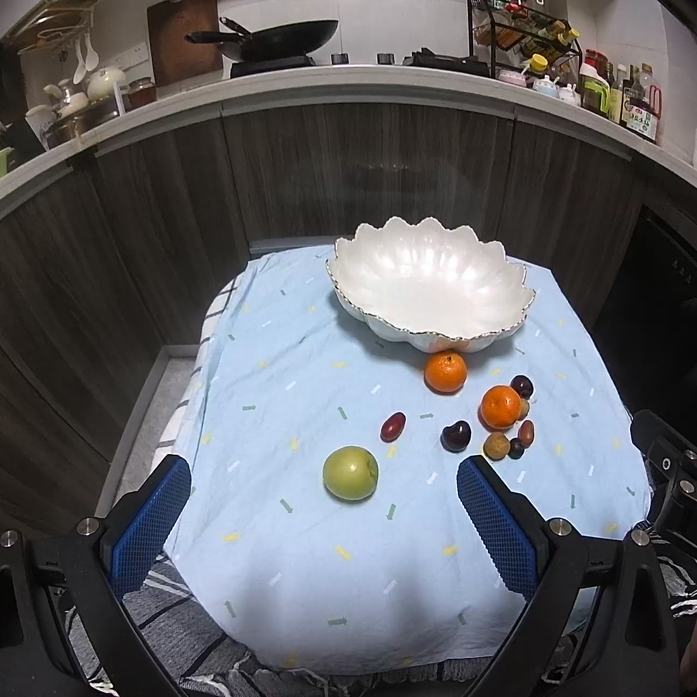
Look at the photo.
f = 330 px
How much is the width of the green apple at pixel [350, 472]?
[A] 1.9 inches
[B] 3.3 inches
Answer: [A] 1.9 inches
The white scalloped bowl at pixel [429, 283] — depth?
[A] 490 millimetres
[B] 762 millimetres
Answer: [A] 490 millimetres
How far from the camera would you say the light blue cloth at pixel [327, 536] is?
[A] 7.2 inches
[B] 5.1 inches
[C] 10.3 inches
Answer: [C] 10.3 inches
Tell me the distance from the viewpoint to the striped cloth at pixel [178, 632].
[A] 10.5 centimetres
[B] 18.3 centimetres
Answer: [B] 18.3 centimetres
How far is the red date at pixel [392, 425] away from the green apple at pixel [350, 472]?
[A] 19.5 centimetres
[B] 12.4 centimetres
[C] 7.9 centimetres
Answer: [C] 7.9 centimetres
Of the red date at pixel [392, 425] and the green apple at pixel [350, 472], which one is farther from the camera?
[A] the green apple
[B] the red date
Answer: [B] the red date
